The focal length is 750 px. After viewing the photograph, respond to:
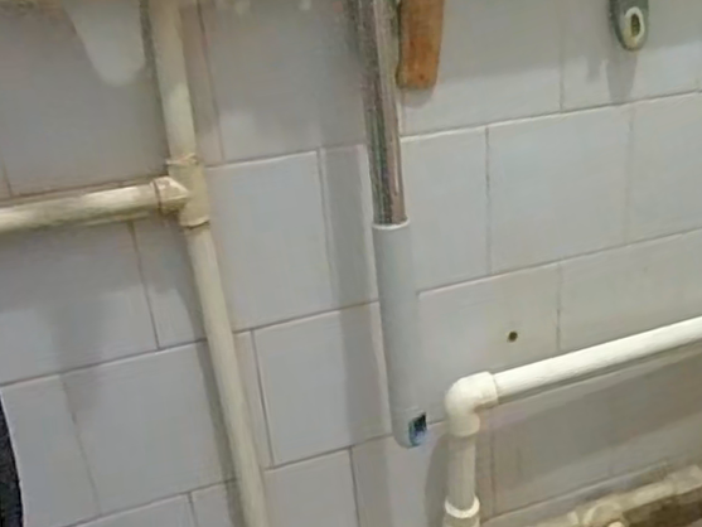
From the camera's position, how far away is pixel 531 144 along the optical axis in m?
0.667

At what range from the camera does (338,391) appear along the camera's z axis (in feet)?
2.343

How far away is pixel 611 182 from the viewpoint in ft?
2.309

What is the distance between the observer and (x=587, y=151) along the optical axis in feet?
2.242

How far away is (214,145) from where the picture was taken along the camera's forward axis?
592mm

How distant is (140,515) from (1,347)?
0.711 feet

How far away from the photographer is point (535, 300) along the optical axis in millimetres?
734

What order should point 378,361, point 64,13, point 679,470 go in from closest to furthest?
1. point 64,13
2. point 378,361
3. point 679,470

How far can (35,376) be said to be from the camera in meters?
0.623

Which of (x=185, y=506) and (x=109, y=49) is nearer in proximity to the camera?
(x=109, y=49)

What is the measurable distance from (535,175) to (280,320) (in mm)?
266

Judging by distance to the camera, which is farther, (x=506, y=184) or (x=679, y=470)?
(x=679, y=470)

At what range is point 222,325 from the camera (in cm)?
63.2

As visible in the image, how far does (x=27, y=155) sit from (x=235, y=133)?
0.145m

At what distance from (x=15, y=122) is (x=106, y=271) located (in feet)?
0.428

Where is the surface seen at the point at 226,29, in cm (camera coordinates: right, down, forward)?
(-9.3, -17.5, 56.0)

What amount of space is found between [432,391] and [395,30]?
0.340 meters

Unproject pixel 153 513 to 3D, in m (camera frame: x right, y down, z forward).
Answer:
(-0.176, 0.224, 0.725)

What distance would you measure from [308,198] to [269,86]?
0.099m

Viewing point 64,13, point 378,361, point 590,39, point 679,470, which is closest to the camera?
point 64,13

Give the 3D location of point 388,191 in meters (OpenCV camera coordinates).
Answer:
(0.029, -0.055, 0.567)

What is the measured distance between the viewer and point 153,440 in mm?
688

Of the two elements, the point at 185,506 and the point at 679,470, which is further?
the point at 679,470
